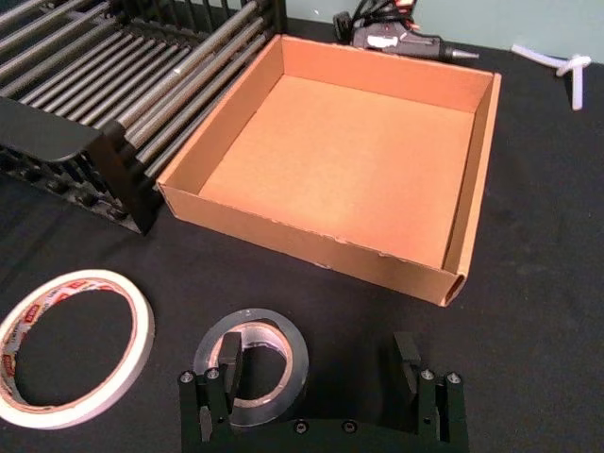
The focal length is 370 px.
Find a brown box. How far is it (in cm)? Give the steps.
Location: (311, 247)
Endpoints: (190, 138), (483, 192)
Apparent size = √((483 - 190)² + (192 - 138)²) = 298 px
Actual size ≈ 20.2 cm
Depth = focal length · actual size / apparent size = 370 · 20.2 / 298 = 25.1 cm
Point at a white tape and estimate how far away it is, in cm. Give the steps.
Location: (133, 312)
Endpoints: (77, 271), (77, 424)
Apparent size = 424 - 271 = 153 px
Actual size ≈ 9.3 cm
Depth = focal length · actual size / apparent size = 370 · 9.3 / 153 = 22.5 cm
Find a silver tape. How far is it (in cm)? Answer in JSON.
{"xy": [284, 341], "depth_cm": 20.6}
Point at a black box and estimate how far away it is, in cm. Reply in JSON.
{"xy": [38, 132], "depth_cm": 20.6}
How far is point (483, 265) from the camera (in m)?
0.243
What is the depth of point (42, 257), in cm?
26.3
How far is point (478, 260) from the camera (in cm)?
24.6
